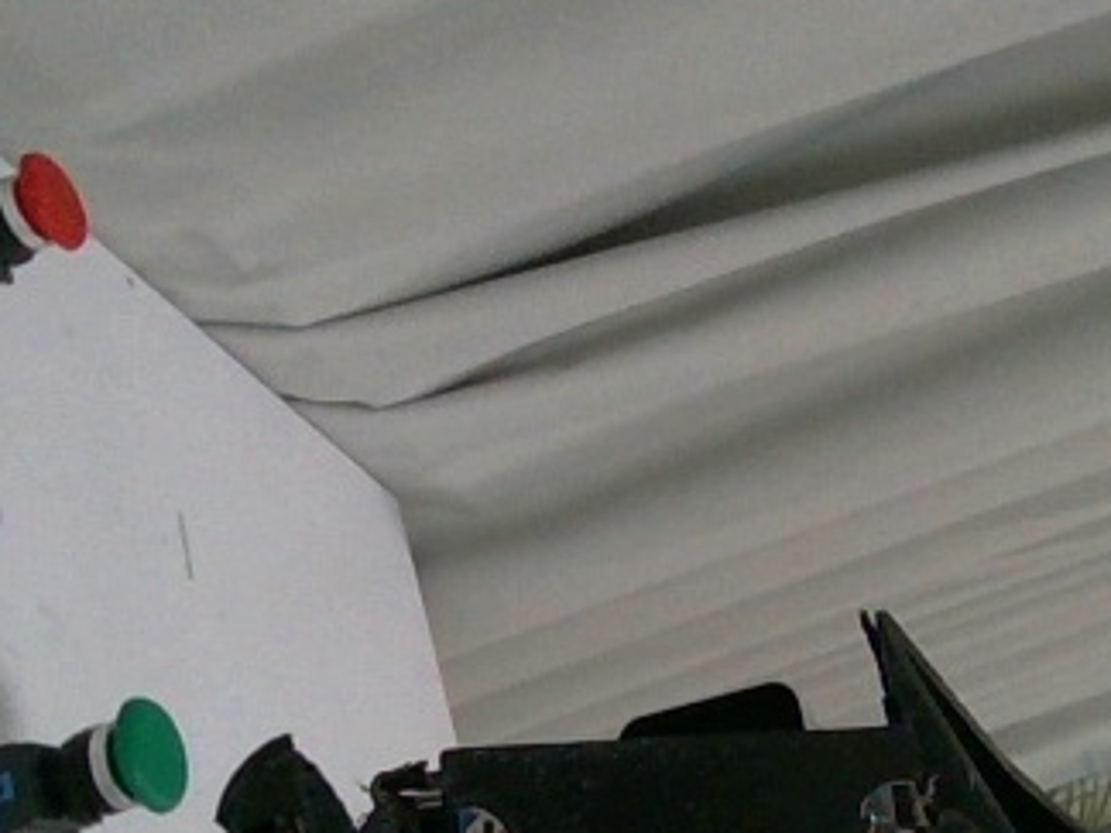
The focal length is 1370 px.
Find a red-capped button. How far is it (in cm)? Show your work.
Position in the image: (46, 197)
Endpoints: (26, 155), (72, 247)
Span in pixels = sqrt((72 - 26)^2 + (247 - 155)^2) = 103 px
Physical span: about 3.6 cm
Depth = focal length * physical span / span in pixels = 1370 * 3.6 / 103 = 47.9 cm
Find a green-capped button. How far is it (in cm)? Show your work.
Position in the image: (145, 752)
Endpoints: (147, 701), (147, 807)
Span in pixels = 807 - 701 = 106 px
Physical span: about 3.4 cm
Depth = focal length * physical span / span in pixels = 1370 * 3.4 / 106 = 43.9 cm
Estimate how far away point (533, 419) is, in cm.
92.6
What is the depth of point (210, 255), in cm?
70.9
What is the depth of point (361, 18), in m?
0.57
